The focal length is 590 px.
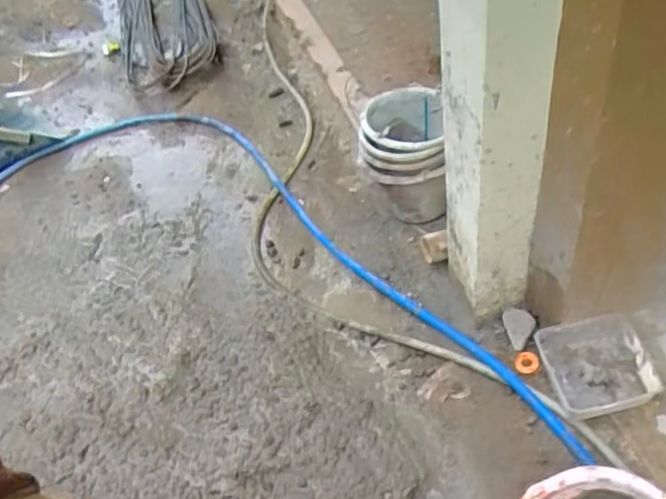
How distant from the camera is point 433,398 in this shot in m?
1.34

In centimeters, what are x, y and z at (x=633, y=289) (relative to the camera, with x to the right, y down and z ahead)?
(66.2, 8.7, 125.7)

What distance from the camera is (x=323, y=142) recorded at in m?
2.08

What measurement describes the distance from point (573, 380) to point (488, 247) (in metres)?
0.35

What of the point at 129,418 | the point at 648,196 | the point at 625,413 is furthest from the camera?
the point at 129,418

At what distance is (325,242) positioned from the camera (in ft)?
5.84

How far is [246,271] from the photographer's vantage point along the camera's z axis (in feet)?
5.81

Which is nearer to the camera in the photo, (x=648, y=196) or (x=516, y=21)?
(x=516, y=21)

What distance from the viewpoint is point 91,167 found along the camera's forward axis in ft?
7.62

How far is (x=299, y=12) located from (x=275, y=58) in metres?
0.25

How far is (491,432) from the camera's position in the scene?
1.25 meters

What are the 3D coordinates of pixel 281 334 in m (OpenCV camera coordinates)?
(-0.127, 0.214, 1.505)

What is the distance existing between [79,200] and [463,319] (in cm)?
144.3

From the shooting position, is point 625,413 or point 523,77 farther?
point 625,413

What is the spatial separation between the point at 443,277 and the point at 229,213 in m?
0.81

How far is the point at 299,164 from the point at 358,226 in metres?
0.40

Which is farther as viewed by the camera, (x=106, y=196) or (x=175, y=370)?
(x=106, y=196)

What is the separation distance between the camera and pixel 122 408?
1391mm

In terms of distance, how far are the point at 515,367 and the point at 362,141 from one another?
0.69m

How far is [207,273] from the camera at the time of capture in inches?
70.02

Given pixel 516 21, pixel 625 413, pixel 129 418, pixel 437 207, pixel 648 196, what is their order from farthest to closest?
pixel 437 207
pixel 129 418
pixel 625 413
pixel 648 196
pixel 516 21

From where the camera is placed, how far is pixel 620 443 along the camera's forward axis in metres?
1.14

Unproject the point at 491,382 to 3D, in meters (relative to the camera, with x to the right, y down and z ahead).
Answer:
(0.361, 0.304, 1.325)
